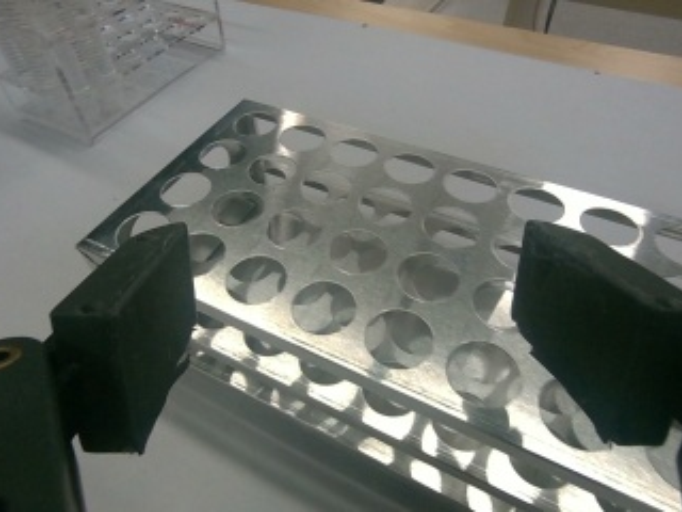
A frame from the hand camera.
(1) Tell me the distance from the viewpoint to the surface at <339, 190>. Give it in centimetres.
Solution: 16.5
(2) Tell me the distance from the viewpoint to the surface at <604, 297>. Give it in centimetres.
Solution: 7.6
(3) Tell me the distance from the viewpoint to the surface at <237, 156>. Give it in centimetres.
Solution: 18.1
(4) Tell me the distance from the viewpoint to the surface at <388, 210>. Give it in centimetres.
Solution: 16.0
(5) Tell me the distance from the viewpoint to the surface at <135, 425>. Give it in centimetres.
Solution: 7.0
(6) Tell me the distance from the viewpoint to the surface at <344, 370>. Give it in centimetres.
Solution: 12.2
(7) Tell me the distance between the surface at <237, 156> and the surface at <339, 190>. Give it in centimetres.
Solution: 4.6
